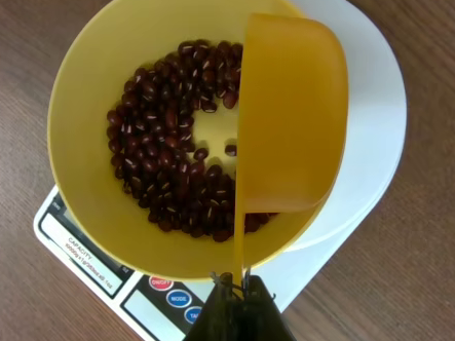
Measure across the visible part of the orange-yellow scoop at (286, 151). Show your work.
Actual size ~ 3.2 cm
Opposite edges: (238, 148), (341, 155)
Apparent size = sqrt((341 - 238)**2 + (155 - 148)**2) = 103 px
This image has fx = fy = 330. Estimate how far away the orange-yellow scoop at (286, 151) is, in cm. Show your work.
Depth = focal length * actual size / apparent size = 330 * 3.2 / 103 = 10.3 cm
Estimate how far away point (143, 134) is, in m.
0.170
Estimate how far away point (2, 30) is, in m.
0.236
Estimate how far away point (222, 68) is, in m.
0.162
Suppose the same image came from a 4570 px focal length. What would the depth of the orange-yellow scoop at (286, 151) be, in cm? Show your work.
Depth = focal length * actual size / apparent size = 4570 * 3.2 / 103 = 142.0 cm
